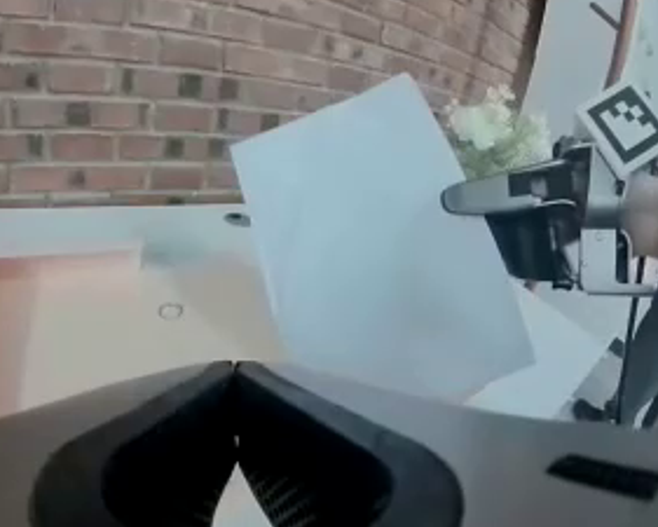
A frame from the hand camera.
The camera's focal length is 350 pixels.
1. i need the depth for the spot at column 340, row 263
Close to 29.1 centimeters.
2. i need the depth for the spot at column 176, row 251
Close to 50.9 centimeters.
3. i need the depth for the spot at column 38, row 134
Close to 41.7 centimeters.
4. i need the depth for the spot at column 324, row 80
Close to 69.6 centimeters.
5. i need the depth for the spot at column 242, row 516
Close to 24.8 centimeters.
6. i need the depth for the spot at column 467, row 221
Close to 31.7 centimeters.
